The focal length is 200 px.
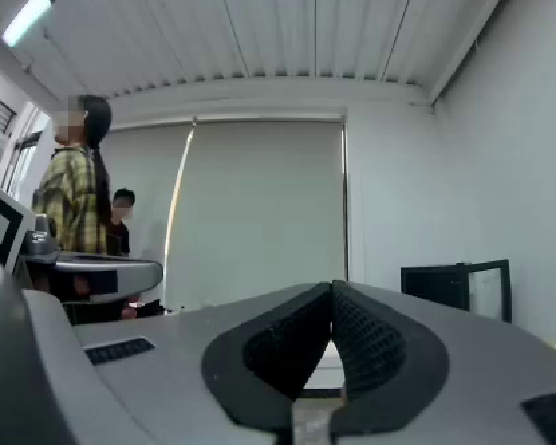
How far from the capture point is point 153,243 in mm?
2161

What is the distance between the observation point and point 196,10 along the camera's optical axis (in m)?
1.214

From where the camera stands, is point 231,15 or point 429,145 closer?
point 231,15

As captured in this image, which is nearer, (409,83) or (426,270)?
(426,270)

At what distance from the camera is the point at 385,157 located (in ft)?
5.393

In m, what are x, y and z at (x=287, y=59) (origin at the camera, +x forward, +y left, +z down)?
(1.679, -0.013, -1.651)

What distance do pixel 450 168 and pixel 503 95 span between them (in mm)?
845

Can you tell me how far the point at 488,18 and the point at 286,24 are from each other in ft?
5.913

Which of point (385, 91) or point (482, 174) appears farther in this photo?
point (385, 91)

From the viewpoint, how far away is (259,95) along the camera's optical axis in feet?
6.545

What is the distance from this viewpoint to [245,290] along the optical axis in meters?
1.882

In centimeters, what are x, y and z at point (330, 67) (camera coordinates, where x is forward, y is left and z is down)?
(168.4, -48.2, -162.0)

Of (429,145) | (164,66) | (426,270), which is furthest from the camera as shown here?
(164,66)

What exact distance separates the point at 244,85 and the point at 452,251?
2.736 meters

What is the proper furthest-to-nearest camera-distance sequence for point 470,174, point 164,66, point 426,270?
point 164,66, point 470,174, point 426,270

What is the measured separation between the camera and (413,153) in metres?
1.592

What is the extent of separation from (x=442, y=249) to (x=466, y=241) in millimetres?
236

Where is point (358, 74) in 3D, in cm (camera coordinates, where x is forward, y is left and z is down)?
(169.3, -81.3, -160.0)

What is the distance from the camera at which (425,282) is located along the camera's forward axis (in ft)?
3.515

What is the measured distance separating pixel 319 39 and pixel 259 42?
1.955 feet

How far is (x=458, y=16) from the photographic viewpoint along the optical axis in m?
0.697

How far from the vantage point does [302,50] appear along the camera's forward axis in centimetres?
153.3

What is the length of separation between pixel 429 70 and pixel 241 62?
2086 mm
